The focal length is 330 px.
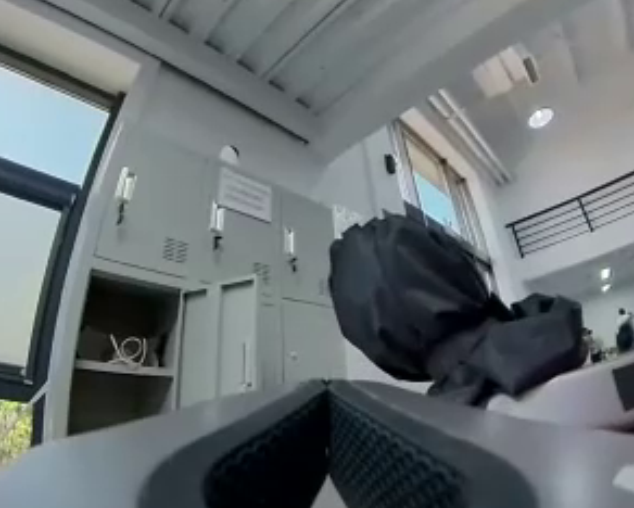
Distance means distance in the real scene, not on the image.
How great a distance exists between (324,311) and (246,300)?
503 millimetres

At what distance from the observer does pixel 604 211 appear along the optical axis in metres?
4.741

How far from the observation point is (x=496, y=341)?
0.506 feet

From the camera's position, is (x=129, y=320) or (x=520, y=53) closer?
(x=129, y=320)

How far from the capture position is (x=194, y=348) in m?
0.782

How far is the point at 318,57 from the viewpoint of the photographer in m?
1.891

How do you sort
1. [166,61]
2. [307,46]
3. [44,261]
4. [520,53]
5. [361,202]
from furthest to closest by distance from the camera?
[520,53], [361,202], [307,46], [166,61], [44,261]

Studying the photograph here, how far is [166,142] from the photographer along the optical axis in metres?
0.944

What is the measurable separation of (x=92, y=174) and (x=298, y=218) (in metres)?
1.057

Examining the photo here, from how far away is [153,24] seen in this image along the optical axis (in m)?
1.432

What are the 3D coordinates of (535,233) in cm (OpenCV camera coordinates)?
(426.3, -34.8, 565.6)

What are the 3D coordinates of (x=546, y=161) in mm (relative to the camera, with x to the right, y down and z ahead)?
(4554, -1781, 5507)

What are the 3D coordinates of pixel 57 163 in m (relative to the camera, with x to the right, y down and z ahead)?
(-1.269, -0.415, 1.332)

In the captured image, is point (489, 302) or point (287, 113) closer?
point (489, 302)

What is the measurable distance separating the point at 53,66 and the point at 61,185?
0.743 metres

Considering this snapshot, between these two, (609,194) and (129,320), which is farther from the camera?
(609,194)

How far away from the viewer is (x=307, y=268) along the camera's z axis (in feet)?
3.972

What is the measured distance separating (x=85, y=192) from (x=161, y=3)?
1105 mm

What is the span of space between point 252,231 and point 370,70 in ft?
5.157

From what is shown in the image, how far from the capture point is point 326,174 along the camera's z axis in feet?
7.694

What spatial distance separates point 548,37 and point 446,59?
3.996m

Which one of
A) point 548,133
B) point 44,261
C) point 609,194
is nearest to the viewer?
point 44,261

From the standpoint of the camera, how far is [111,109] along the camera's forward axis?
1.580 m
